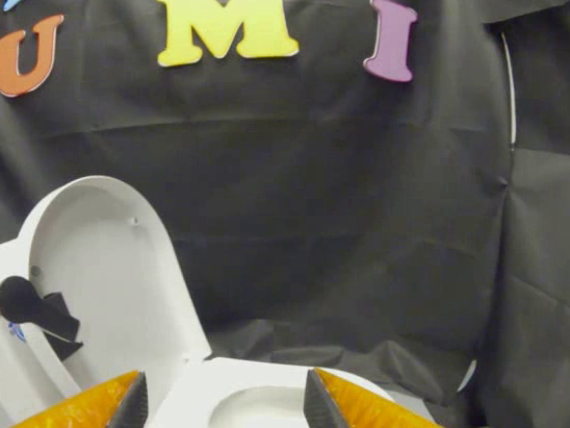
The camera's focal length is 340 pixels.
(1) What's the depth of the black cloth wall @ [347, 210] in this frame?
Solution: 98.1 cm, roughly.
(2) What's the depth of the toilet lid @ [108, 282] in this frame?
Solution: 44.5 cm, roughly.
(3) What's the depth of the bowl @ [266, 422] in this frame?
Solution: 49.9 cm, roughly.
(4) What's the depth of the spot at [493, 241] in this frame?
Solution: 79.8 cm, roughly.
(5) What's the depth of the spot at [93, 284] in this frame?
Solution: 40.5 cm, roughly.
